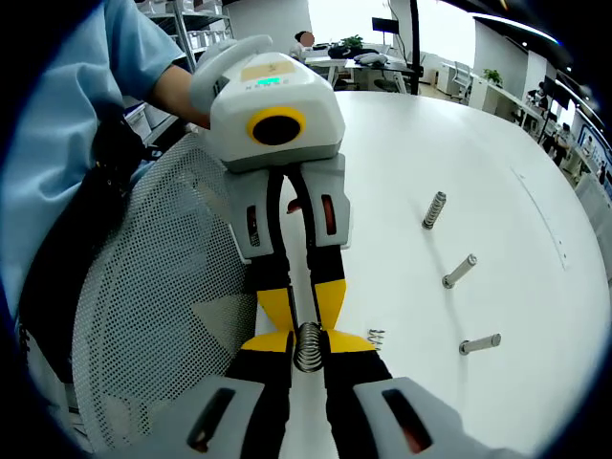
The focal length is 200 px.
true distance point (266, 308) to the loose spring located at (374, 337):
116 mm
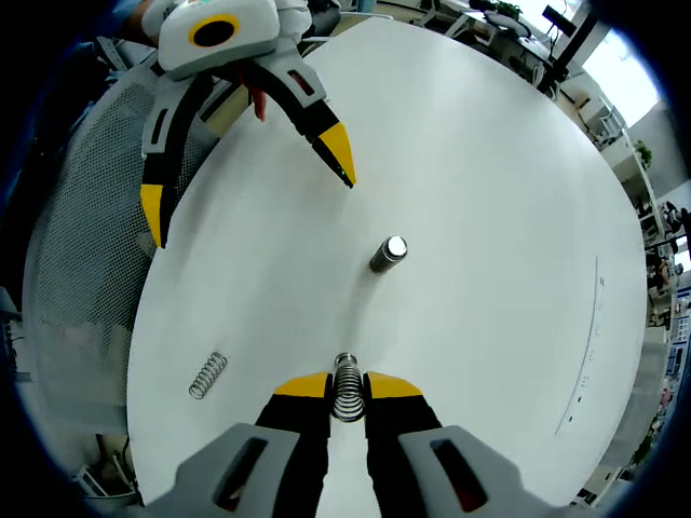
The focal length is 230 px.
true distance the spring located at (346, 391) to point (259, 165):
206 mm
